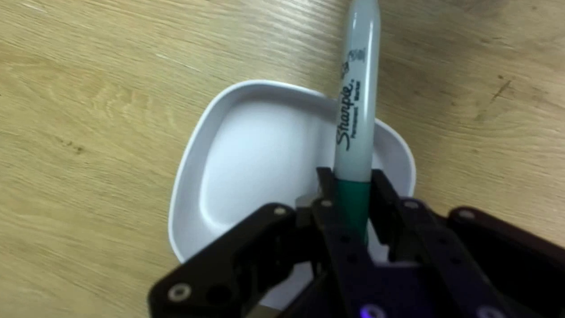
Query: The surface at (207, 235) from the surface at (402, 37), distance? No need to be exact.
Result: About 10 in.
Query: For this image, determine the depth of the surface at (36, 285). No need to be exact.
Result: About 13 in.
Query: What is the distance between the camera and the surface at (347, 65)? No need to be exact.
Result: About 6 in.
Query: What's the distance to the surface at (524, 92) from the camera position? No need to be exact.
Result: About 12 in.
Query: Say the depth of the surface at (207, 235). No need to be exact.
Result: About 12 in.
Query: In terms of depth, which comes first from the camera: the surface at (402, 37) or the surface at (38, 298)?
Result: The surface at (402, 37).
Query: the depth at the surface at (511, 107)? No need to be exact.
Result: About 12 in.
